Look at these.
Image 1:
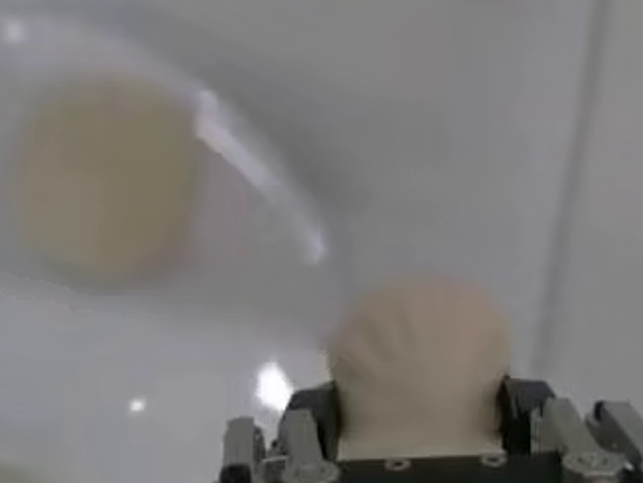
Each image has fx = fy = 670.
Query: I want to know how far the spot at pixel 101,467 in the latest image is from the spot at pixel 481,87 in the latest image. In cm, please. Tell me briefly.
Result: The distance is about 34.1 cm.
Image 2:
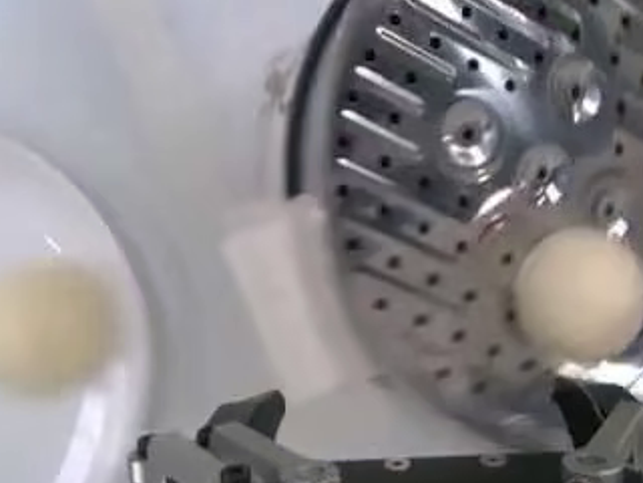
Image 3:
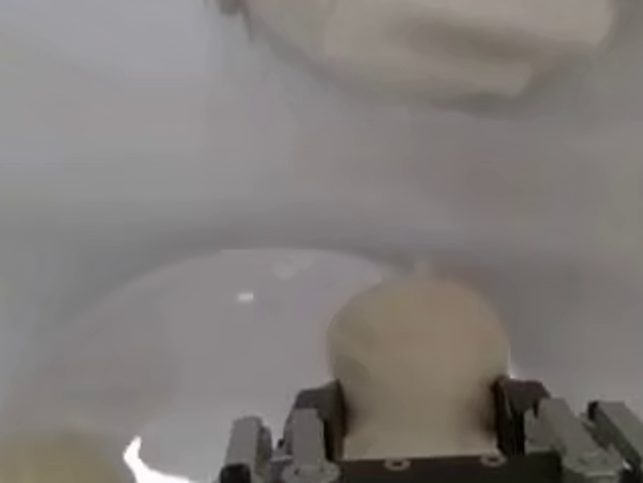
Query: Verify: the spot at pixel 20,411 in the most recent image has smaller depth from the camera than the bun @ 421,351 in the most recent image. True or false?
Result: False.
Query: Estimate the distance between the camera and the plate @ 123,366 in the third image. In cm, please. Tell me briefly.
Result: Maybe 36.2 cm.
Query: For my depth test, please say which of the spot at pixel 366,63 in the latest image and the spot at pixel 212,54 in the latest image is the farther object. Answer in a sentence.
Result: That would be the spot at pixel 212,54 in the latest image.
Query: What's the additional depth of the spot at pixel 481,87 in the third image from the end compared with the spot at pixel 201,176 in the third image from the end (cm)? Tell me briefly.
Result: Just about 8.5 cm.
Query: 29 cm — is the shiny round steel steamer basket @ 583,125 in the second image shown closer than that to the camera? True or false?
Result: False.
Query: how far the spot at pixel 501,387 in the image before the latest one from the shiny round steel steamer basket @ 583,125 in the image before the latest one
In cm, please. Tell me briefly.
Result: Around 15.9 cm.
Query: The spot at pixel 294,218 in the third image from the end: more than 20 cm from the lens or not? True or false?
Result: True.
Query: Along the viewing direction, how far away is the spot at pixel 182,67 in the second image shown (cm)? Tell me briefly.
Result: Approximately 46.9 cm.
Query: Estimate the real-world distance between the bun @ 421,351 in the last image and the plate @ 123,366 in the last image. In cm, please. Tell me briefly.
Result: Close to 20.1 cm.
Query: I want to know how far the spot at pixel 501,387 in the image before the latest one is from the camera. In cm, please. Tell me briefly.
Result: The depth is 37.8 cm.
